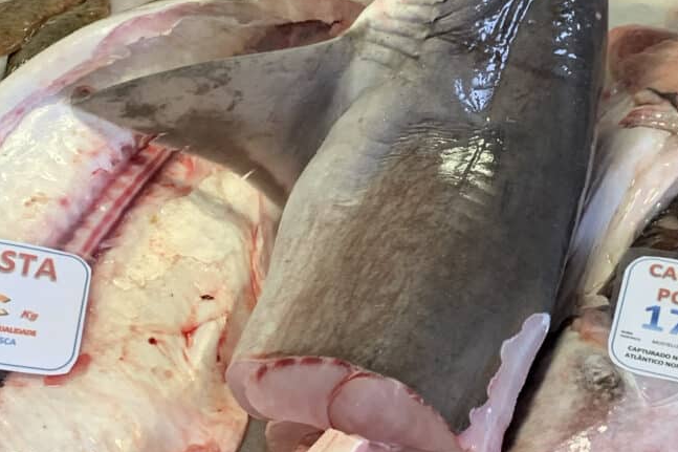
distance camera to the shark pectoral fin at (237,109) (cm) ... 97.5
